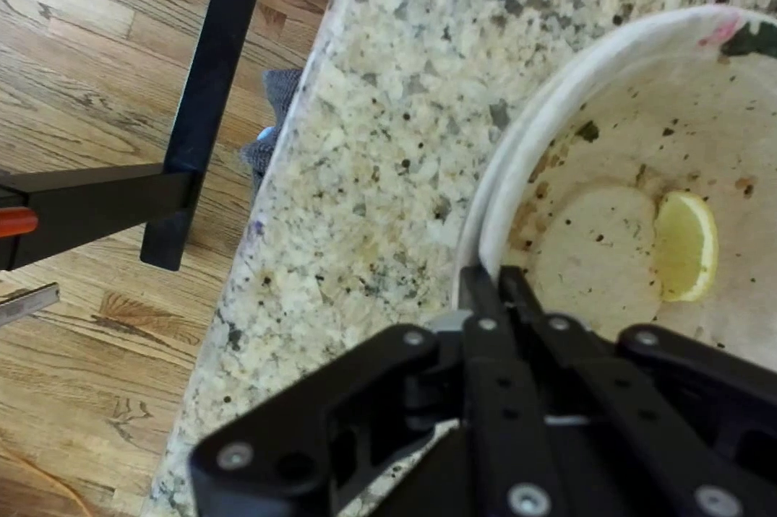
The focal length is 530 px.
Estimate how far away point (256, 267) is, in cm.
26.7
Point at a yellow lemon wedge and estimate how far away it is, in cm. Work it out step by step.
Position in the image: (687, 246)
Opposite edges: (686, 191), (686, 301)
Size in the image = 301 - 191 = 110 px
Actual size ≈ 4.8 cm
Depth = focal length · actual size / size in the image = 530 · 4.8 / 110 = 23.1 cm
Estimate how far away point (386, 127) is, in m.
0.258
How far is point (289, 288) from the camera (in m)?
0.270
